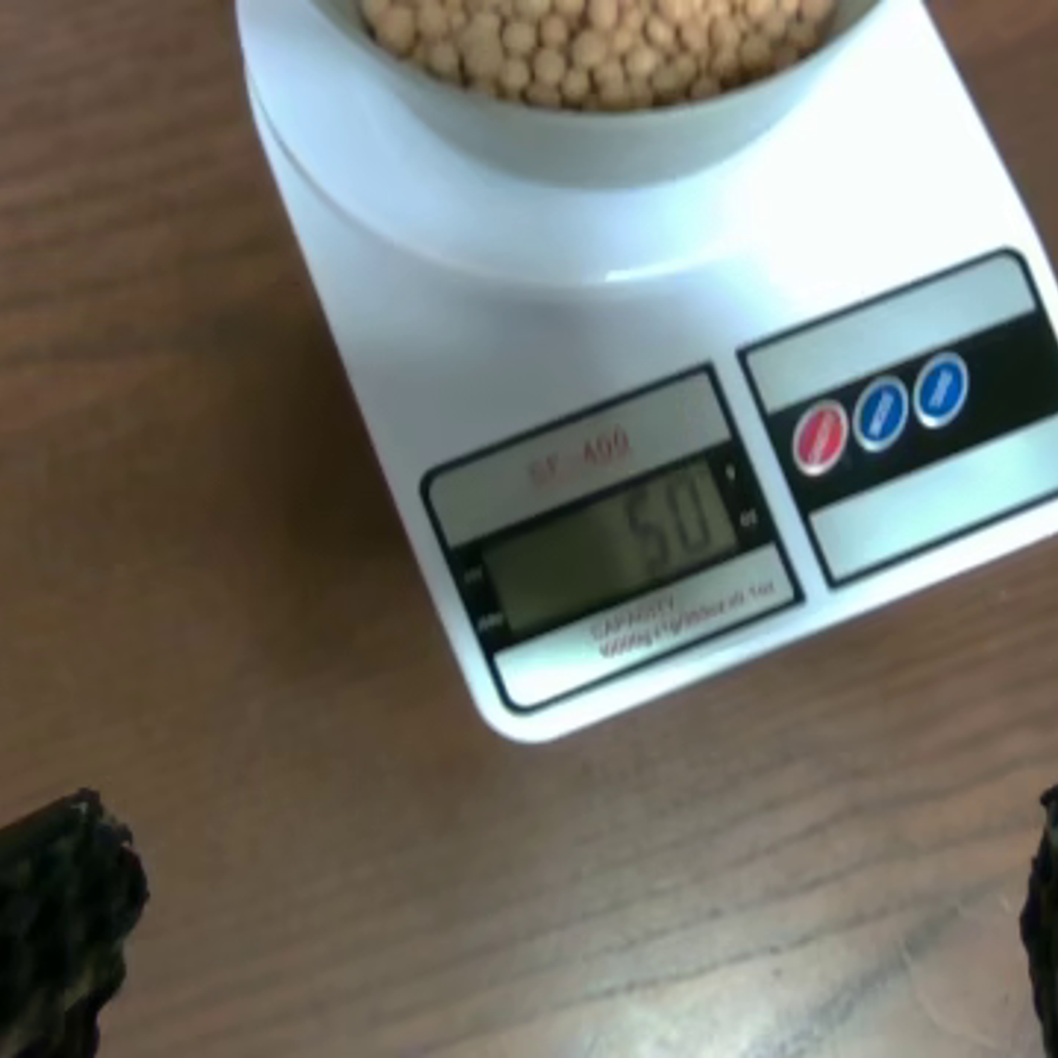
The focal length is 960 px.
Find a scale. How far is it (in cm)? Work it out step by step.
Pixel: (730, 395)
Opposite edges: (353, 387), (987, 139)
Size in the image = sqrt((987 - 353)**2 + (387 - 139)**2) = 681 px
Real size ~ 15.1 cm
Distance = focal length * real size / size in the image = 960 * 15.1 / 681 = 21.3 cm
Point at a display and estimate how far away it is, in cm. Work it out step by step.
Pixel: (650, 530)
Opposite edges: (498, 594), (721, 502)
Size in the image = sqrt((721 - 498)**2 + (594 - 502)**2) = 241 px
Real size ~ 5.1 cm
Distance = focal length * real size / size in the image = 960 * 5.1 / 241 = 20.3 cm
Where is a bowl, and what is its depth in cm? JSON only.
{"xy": [571, 148], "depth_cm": 16.9}
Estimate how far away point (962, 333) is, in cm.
21.0
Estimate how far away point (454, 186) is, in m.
0.19
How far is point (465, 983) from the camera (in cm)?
20.6
